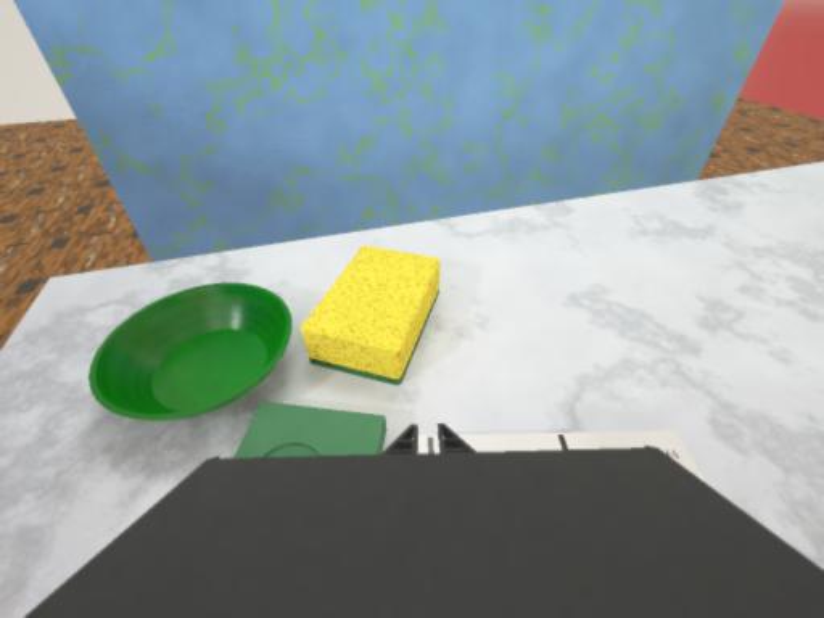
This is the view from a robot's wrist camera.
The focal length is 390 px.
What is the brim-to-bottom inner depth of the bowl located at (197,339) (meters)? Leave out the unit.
0.028
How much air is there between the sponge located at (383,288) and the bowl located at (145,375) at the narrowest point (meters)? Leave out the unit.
0.007
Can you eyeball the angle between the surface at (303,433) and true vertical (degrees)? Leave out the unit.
89
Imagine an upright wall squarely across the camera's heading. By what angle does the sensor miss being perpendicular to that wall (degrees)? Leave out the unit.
49
